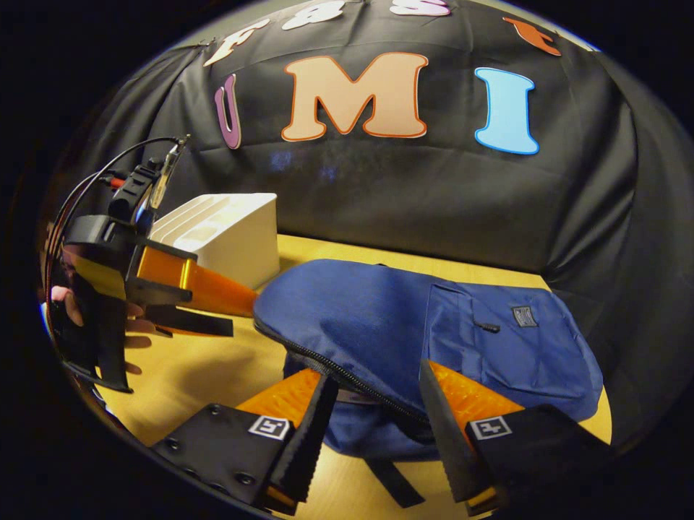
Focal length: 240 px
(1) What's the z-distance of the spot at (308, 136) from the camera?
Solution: 53.3 cm
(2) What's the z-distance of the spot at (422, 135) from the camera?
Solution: 45.8 cm
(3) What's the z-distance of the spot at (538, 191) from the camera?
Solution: 39.8 cm
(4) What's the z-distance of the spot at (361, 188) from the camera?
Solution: 58.0 cm
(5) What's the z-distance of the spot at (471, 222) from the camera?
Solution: 50.6 cm
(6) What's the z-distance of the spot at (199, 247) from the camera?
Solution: 28.3 cm
